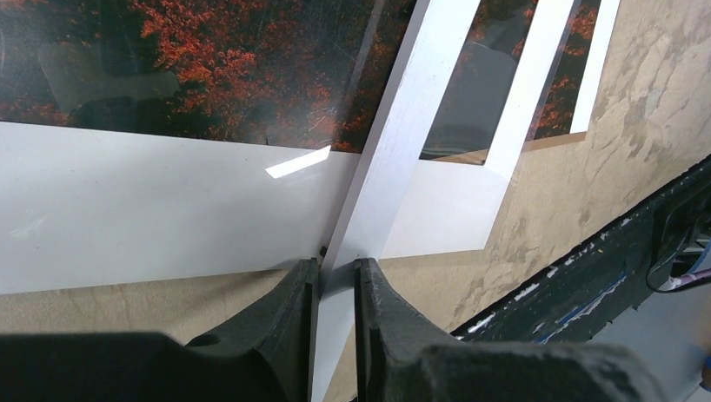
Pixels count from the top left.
Query: Work out how far point (342,345) is from the camera's viewpoint.
Result: 17.2 centimetres.
Query: I need to know which of point (133,194) and point (678,27) is farther from the camera.
Result: Point (678,27).
Query: Depth of point (345,358) from the viewer?
Result: 19.0 centimetres.
